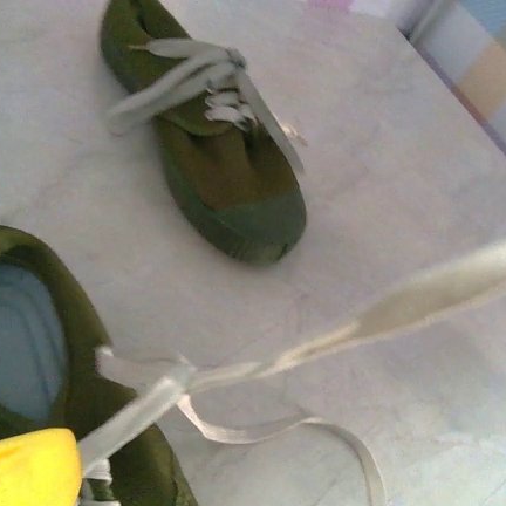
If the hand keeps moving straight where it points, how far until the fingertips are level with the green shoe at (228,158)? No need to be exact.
roughly 26 centimeters
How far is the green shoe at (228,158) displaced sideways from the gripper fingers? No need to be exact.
left: 5 centimeters
